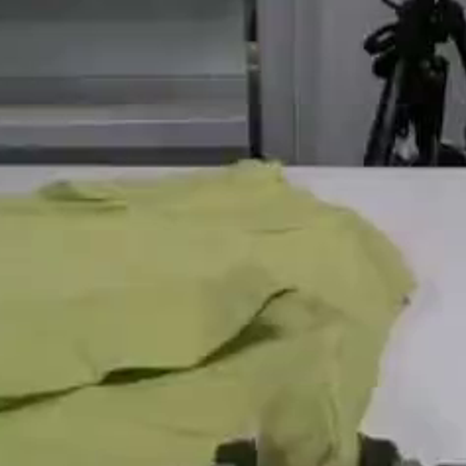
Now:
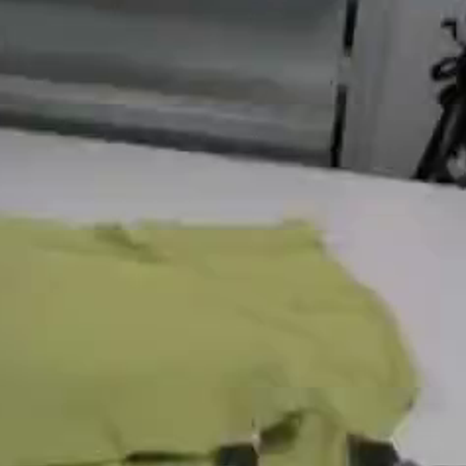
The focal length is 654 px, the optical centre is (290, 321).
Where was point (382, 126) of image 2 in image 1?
[321, 115]
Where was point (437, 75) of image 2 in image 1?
[373, 48]
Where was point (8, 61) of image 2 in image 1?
out of view
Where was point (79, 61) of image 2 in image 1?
out of view
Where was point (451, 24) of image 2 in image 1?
out of view
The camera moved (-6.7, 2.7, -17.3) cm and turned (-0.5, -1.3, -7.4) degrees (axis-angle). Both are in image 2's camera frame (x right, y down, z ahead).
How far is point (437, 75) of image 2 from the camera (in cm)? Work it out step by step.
Match in image 1: (373, 48)
Lens distortion: small
Without the rotation = (373, 48) rotated by (0.5, 1.3, 7.4) degrees = (424, 54)
Parallax in y = 54 - 75 = -21 px
Pixels from centre = 54 - 321 = -267 px
Depth = (focal length × move down - pixels from centre × move ahead) / parallax = (654 × 2.7 - (-267) × (-17.3)) / (-21) = (1765.8 - 4619.1) / (-21) = -2853.3 / (-21) = 135.9 cm
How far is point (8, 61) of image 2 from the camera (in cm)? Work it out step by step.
Match in image 1: out of view, so can't triangulate
Depth ≈ 147.2 cm
